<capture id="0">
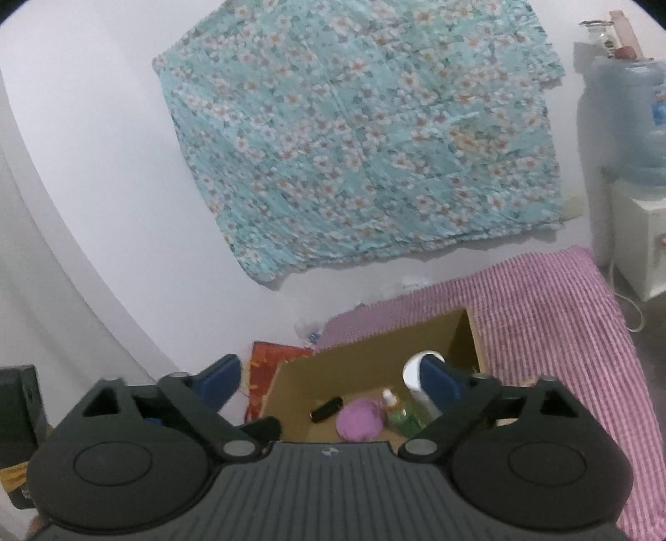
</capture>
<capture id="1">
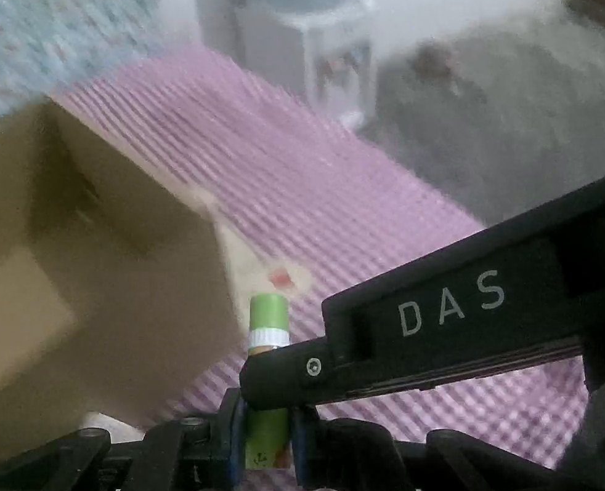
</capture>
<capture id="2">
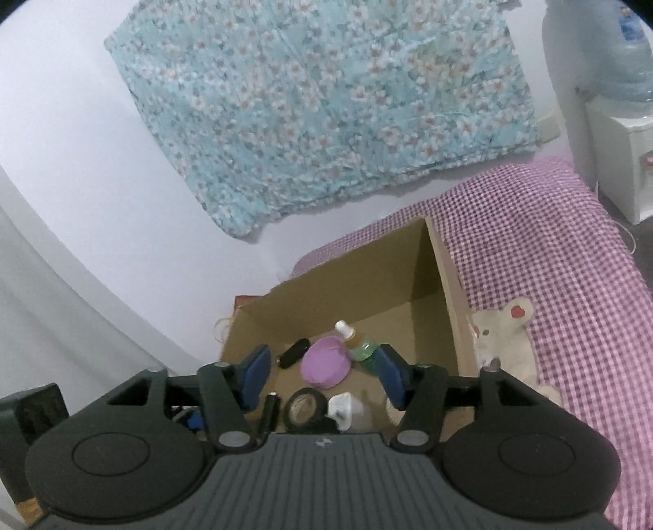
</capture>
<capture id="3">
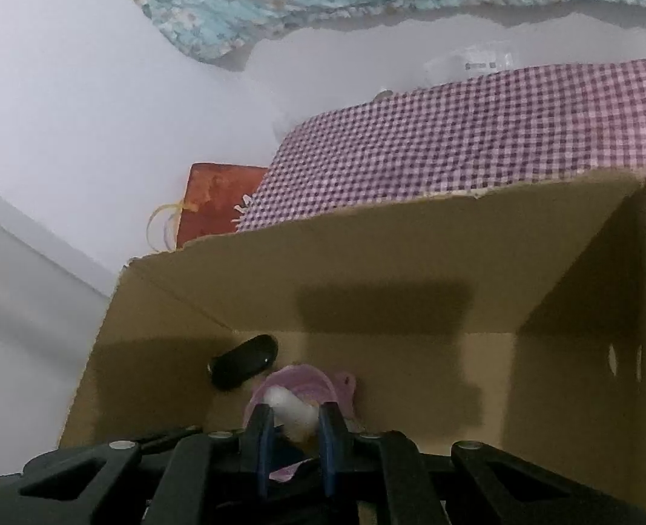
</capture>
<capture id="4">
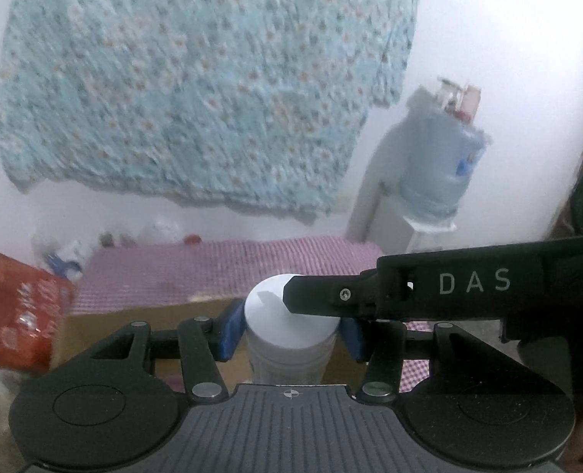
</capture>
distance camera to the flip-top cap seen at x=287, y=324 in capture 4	12.1 cm
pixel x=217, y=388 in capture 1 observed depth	25.4 cm
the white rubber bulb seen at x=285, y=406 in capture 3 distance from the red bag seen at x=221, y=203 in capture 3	73.6 cm
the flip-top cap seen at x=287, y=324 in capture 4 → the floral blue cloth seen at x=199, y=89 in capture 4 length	77.4 cm
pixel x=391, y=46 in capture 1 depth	142.9 cm
